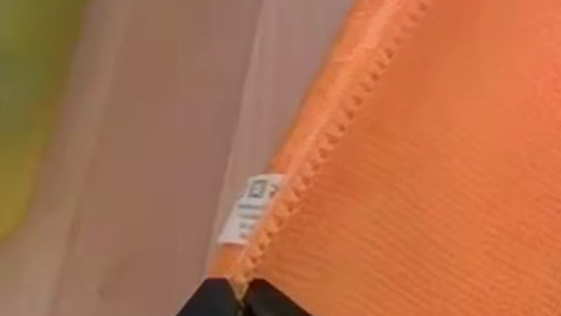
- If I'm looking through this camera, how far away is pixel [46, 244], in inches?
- Roughly 8 inches.
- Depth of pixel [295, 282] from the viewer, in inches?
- 6 inches.
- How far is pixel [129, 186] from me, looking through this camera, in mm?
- 192 millimeters or so.
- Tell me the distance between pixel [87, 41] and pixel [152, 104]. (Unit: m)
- roughly 0.04 meters
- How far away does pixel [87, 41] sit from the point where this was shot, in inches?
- 9 inches or so.
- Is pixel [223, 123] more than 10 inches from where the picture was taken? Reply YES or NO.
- NO
